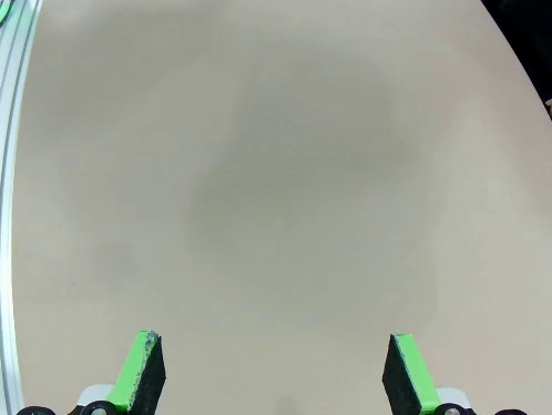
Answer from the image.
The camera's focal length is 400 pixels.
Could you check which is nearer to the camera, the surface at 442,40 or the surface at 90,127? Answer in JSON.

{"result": "surface at 90,127"}

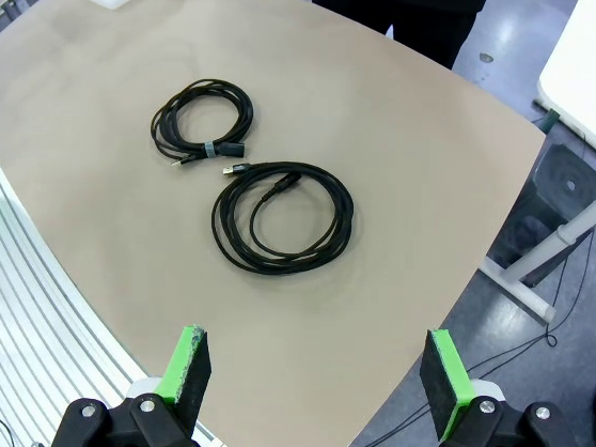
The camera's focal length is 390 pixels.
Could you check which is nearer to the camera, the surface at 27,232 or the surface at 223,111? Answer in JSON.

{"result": "surface at 223,111"}

